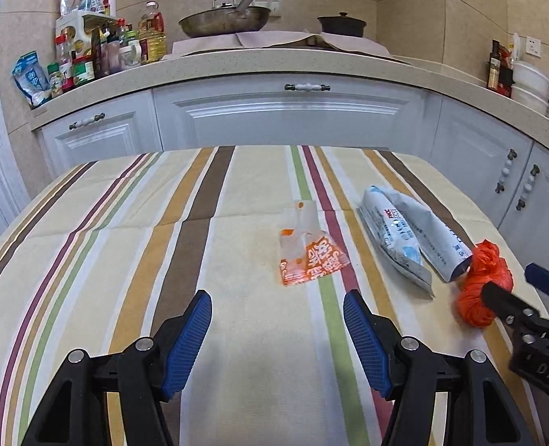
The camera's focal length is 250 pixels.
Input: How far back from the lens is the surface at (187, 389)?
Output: about 0.120m
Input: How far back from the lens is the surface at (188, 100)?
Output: about 0.539m
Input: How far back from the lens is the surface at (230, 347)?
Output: about 0.145m
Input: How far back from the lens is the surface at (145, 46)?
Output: about 0.612m
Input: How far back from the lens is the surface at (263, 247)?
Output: about 0.218m
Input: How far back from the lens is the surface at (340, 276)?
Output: about 0.191m
